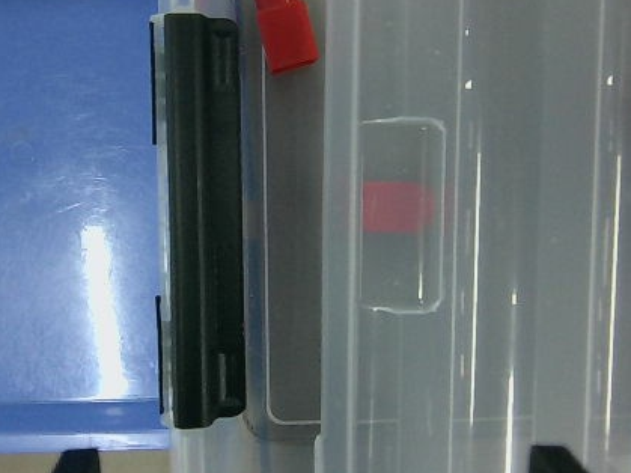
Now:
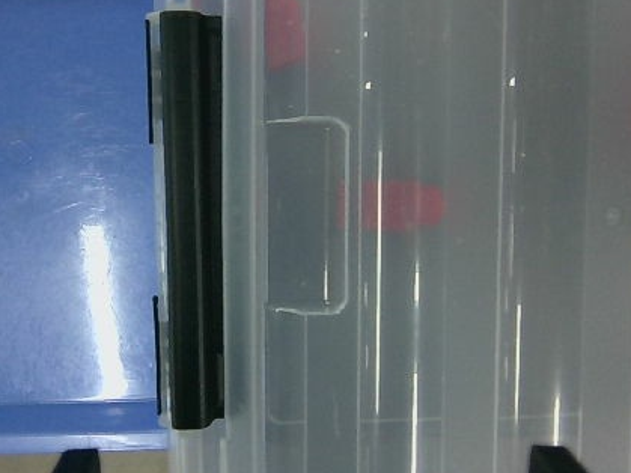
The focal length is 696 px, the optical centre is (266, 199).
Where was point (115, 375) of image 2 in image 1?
[115, 375]
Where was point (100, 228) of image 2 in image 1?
[102, 228]
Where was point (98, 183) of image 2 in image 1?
[100, 183]
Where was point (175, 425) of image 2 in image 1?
[177, 424]
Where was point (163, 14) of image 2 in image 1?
[167, 16]
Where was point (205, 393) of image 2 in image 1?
[207, 393]
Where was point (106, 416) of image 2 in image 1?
[106, 416]
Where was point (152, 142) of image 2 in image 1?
[156, 143]
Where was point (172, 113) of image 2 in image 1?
[175, 115]
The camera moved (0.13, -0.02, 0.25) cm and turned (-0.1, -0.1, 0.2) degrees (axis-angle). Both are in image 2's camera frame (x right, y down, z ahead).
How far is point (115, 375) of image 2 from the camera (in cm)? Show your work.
In image 1: (115, 375)
Lens distortion: small
With the camera's turn undone = (115, 375) rotated by (0.1, 0.1, -0.2) degrees = (117, 374)
Parallax in x = 117 − 115 = 2 px, too small to triangulate
Depth by eye ≈ 47.5 cm
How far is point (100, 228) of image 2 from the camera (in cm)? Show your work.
In image 1: (102, 228)
Lens distortion: small
With the camera's turn undone = (102, 228) rotated by (0.1, 0.1, -0.2) degrees = (103, 227)
Parallax in x = 103 − 100 = 3 px, too small to triangulate
Depth by eye ≈ 46.8 cm
